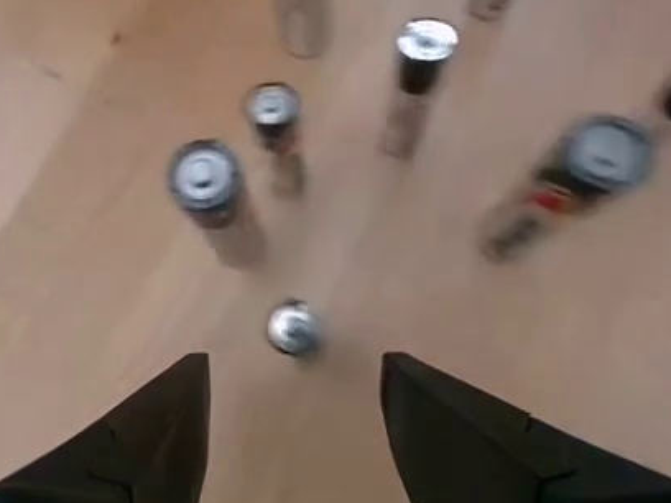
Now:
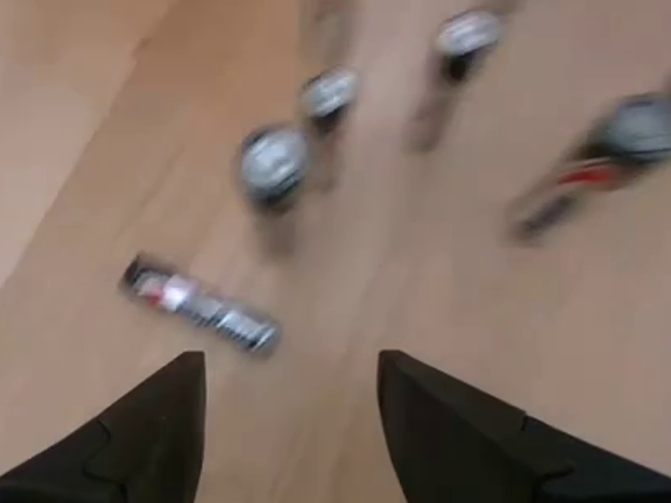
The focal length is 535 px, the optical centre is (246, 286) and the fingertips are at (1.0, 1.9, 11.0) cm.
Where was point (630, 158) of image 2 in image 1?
[589, 185]
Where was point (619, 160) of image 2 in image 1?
[577, 187]
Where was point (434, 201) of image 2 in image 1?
[406, 209]
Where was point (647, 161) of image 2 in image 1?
[604, 190]
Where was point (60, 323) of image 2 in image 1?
[28, 317]
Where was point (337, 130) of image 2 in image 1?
[295, 136]
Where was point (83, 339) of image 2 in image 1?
[50, 333]
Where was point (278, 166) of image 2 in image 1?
[207, 185]
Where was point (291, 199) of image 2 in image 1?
[232, 213]
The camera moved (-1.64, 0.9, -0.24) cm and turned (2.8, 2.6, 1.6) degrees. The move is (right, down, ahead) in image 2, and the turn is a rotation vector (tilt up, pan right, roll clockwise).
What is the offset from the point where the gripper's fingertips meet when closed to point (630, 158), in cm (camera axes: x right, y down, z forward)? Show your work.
In image 1: (589, 185)
Lens distortion: small
Without the rotation = (589, 185) rotated by (-2.8, -2.6, -1.6) degrees = (551, 205)
Parallax in x = 551 - 630 = -79 px
Pixels from centre = 551 - 246 = 305 px
Depth = (focal length * move right - pixels from centre * move ahead) / parallax = (535 * (-1.64) - 305 * (-0.24)) / (-79) = (-877.4 - (-73.2)) / (-79) = -804.2 / (-79) = 10.2 cm
Right of the camera = (x - centre x) * depth / focal length = (630 - 246) * 10.2 / 535 = 7.3 cm
Down from the camera = (y - centre y) * depth / focal length = (158 - 286) * 10.2 / 535 = -2.4 cm
Offset = (right, down, depth) - fingertips = (7.3, -2.4, 10.2) - (1.0, 1.9, 11.0) = (6.3, -4.3, -0.8) cm
Between the fingers? no
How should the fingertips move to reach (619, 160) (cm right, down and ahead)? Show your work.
In image 1: (577, 187)
Lens distortion: small
Without the rotation = (577, 187) rotated by (-2.8, -2.6, -1.6) degrees = (539, 208)
Parallax in x = 539 - 619 = -80 px
Pixels from centre = 539 - 246 = 293 px
Depth = (focal length * move right - pixels from centre * move ahead) / parallax = (535 * (-1.64) - 293 * (-0.24)) / (-80) = (-877.4 - (-70.32)) / (-80) = -807.08 / (-80) = 10.1 cm
Right of the camera = (x - centre x) * depth / focal length = (619 - 246) * 10.1 / 535 = 7.0 cm
Down from the camera = (y - centre y) * depth / focal length = (160 - 286) * 10.1 / 535 = -2.4 cm
Offset = (right, down, depth) - fingertips = (7.0, -2.4, 10.1) - (1.0, 1.9, 11.0) = (6.0, -4.3, -0.9) cm
Between the fingers? no
